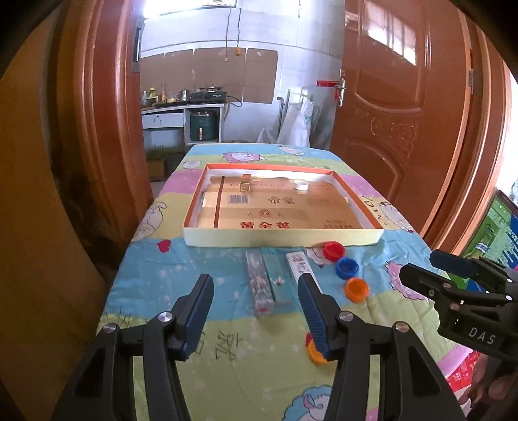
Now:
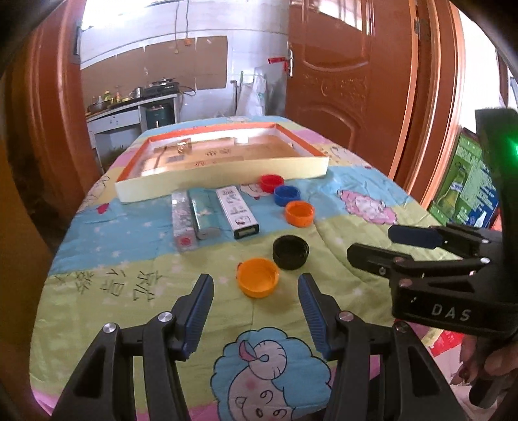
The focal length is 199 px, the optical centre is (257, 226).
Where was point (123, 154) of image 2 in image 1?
[176, 174]
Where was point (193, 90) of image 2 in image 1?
[239, 101]
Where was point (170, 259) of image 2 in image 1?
[249, 323]
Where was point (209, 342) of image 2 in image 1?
[282, 396]
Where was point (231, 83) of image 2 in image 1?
[278, 99]
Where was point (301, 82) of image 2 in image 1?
[350, 114]
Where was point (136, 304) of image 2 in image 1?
[218, 363]
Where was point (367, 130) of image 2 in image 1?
[411, 179]
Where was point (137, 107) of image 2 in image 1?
[183, 111]
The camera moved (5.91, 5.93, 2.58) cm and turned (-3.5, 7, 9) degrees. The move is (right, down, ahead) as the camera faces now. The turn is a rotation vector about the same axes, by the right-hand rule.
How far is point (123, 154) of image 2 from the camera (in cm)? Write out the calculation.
In image 1: (176, 174)
Lens distortion: too large to triangulate
Depth by eye ≈ 37.6 cm
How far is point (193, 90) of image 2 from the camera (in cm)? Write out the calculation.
In image 1: (239, 101)
Lens distortion: too large to triangulate
Depth by eye ≈ 166.2 cm
